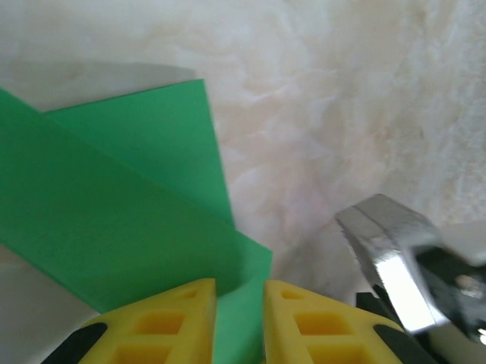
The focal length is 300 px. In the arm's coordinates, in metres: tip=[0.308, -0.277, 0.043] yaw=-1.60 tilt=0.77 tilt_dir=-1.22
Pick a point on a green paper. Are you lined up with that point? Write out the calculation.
Green paper: at (114, 235)
Spot straight below the gripper: (224, 283)
Error right in the picture: about -0.032 m
Error up in the picture: about 0.023 m
Picture right, in the arm's axes = (cos(yaw), sin(yaw)) = (cos(-1.60), sin(-1.60)) = (-0.029, -1.000)
Picture up, in the arm's axes = (-sin(yaw), cos(yaw)) = (1.000, -0.029)
Move = error right * picture right + error up * picture up = -0.032 * (-0.029, -1.000) + 0.023 * (1.000, -0.029) = (0.024, 0.031) m
Target = tip + move = (0.308, -0.277) + (0.024, 0.031) = (0.332, -0.246) m
Distance to move = sqrt(0.024^2 + 0.031^2) = 0.039 m
Lined up (within 0.02 m)? 0.039 >= 0.02, so no
